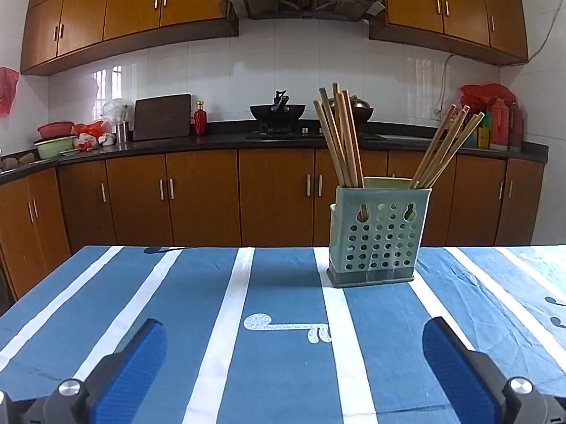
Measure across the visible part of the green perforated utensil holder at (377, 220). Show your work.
True size ≈ 15.4 cm
Edges: (376, 283), (382, 177)
Size in pixels = √((382 − 376)² + (283 − 177)²) = 106 px
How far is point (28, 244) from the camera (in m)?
1.193
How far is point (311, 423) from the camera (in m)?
0.218
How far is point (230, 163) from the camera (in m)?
1.476
